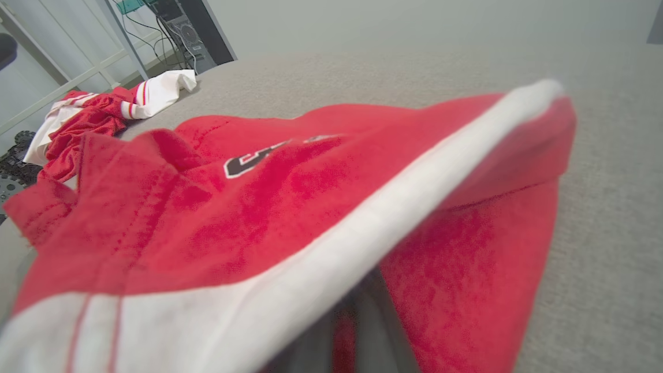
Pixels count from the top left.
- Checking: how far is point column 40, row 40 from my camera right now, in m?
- 1.585 m
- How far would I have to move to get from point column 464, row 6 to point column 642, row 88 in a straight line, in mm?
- 447 mm
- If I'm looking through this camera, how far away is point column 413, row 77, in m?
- 0.220 m
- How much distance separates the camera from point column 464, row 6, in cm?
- 49.0 cm
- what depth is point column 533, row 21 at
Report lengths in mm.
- 444 mm
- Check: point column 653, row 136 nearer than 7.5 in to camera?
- yes
